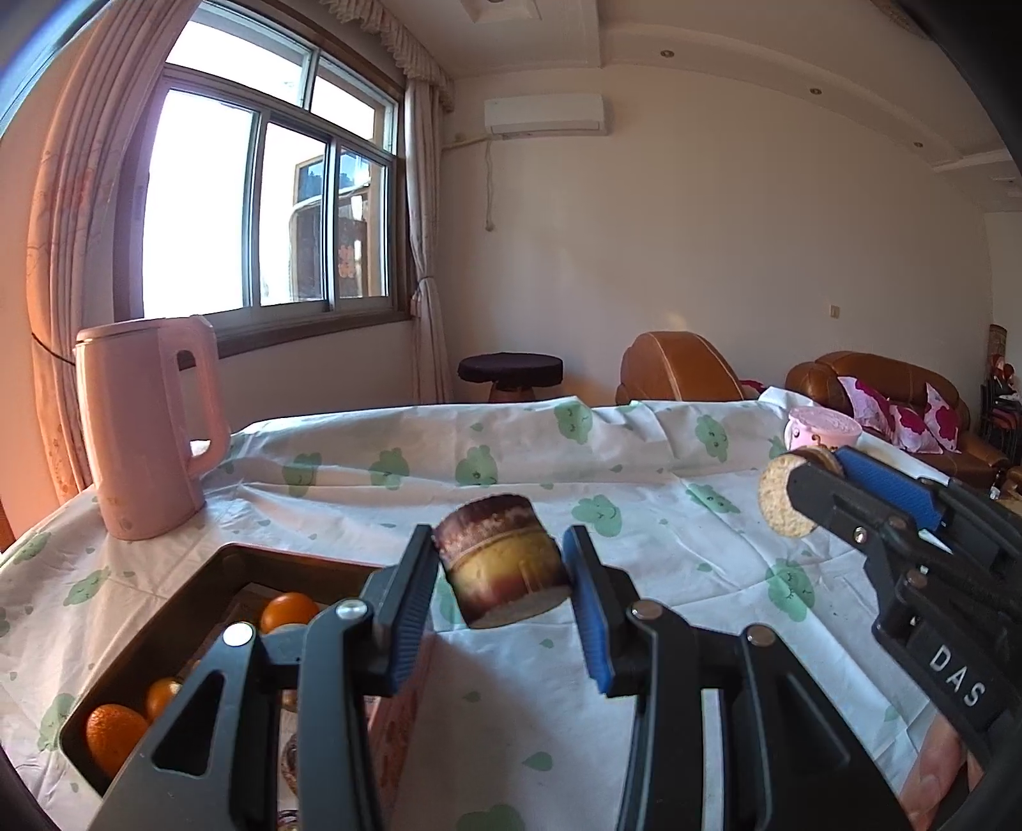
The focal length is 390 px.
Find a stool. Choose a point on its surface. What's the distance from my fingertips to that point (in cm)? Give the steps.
Where the fingertips would meet: at (499, 539), depth: about 13.1 cm
Stool: at (512, 373), depth: about 204.8 cm
Ahead = object depth - fingertip depth = 204.8 - 13.1 = 191.7 cm
Right of the fingertips: about 6.8 cm
Down from the fingertips: about -37.4 cm
Straight-line distance = sqrt(ahead^2 + right^2 + down^2) = sqrt(191.7^2 + 6.8^2 + (-37.4)^2) = 195.4 cm
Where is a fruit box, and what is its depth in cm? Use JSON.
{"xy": [204, 604], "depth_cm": 18.0}
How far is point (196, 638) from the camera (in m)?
0.17
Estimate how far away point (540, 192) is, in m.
2.17
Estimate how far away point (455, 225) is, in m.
2.35
